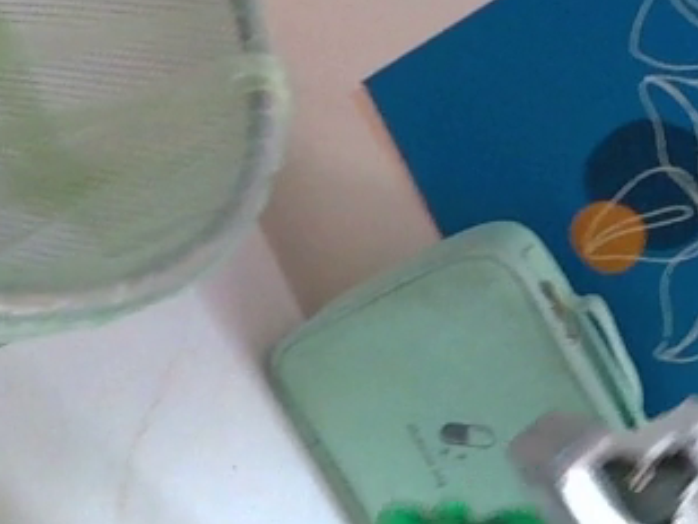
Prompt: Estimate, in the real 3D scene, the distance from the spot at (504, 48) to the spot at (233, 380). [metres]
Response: 0.365 m

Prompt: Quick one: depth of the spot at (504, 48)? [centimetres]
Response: 76.7 cm

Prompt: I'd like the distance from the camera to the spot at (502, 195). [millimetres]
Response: 786 mm

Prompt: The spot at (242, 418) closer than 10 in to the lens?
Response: No

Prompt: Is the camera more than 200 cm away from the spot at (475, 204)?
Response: No

